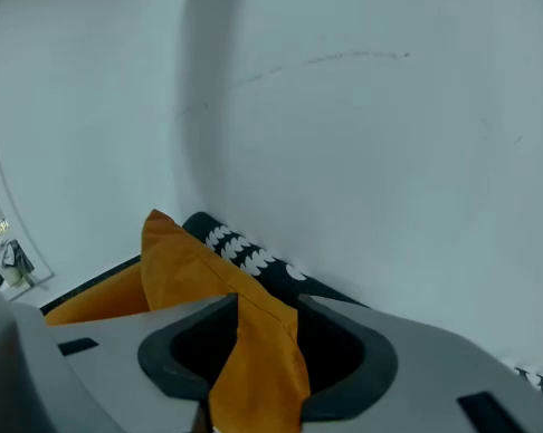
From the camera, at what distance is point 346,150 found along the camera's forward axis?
158 mm

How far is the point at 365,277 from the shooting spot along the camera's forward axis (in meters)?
0.198

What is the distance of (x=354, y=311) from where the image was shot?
7.8 cm

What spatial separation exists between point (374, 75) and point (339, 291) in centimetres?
27.2

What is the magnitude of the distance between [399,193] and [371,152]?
48mm

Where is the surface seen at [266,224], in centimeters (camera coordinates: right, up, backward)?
(-0.9, -1.5, -29.8)

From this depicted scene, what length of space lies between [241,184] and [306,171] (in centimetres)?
14.1

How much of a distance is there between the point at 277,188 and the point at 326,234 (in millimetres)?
96

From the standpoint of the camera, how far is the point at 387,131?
0.126 m

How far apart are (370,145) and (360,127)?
20mm

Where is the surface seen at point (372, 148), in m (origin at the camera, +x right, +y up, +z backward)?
(0.096, 0.064, -0.141)

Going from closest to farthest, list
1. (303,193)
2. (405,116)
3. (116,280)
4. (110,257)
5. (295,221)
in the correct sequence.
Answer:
1. (405,116)
2. (303,193)
3. (295,221)
4. (116,280)
5. (110,257)

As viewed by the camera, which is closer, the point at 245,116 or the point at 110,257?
the point at 245,116

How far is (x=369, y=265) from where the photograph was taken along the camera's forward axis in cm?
18.9

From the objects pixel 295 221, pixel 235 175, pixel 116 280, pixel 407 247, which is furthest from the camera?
pixel 116 280

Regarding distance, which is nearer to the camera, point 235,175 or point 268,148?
point 268,148

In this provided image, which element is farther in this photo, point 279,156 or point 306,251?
point 306,251

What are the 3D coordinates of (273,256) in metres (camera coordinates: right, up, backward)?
(0.003, -0.075, -0.314)

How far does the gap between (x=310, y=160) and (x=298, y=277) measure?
0.599 feet

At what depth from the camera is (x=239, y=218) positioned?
1.152ft

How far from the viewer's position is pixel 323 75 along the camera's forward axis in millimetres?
138

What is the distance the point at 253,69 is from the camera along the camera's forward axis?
0.186 m

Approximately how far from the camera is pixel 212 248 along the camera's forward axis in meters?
0.369
